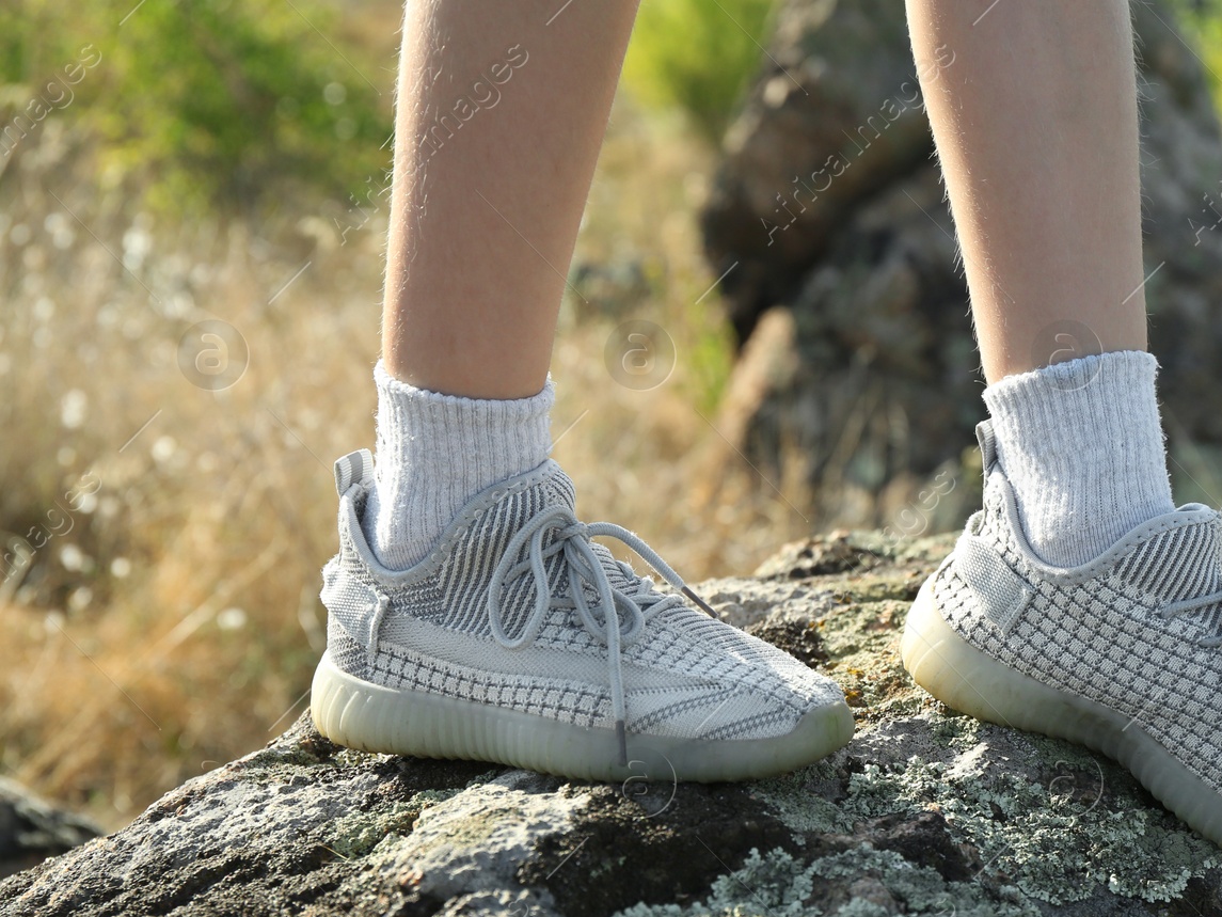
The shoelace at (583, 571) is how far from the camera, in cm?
~83.5 cm.
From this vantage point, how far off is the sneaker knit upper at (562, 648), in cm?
~82.1 cm.
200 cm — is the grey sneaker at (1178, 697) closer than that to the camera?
Yes.
